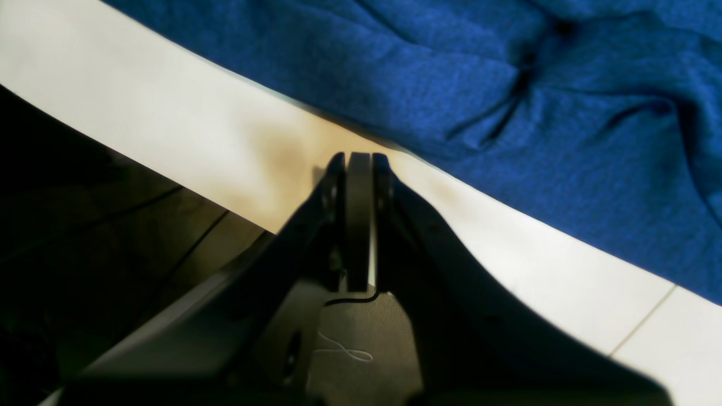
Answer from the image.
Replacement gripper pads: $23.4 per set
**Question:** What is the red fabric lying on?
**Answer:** The fabric is blue, not red, and it is lying on a white tabletop.

**Question:** If I'm looking through this camera, how far away is the spot at x=539, y=286? Use inches.
**Answer:** 6.7 in.

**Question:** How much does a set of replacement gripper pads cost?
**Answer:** A set of replacement gripper pads costs $23.4.

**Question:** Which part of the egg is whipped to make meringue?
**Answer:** The egg white

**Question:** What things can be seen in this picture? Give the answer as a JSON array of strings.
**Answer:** ["cloth", "table", "gripper", "floor", "dark cables", "thin pale string"]

**Question:** Compute the depth of the spot at x=708, y=211 in camera coordinates. Use inches.
**Answer:** 5.6 in.

**Question:** Quick one: depth of the point @ x=185, y=128? Use inches.
**Answer:** 7.1 in.

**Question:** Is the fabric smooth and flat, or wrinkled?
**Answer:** Wrinkled, with some folds

**Question:** depth of the spot at x=608, y=14
Use inches.
**Answer:** 5.2 in.

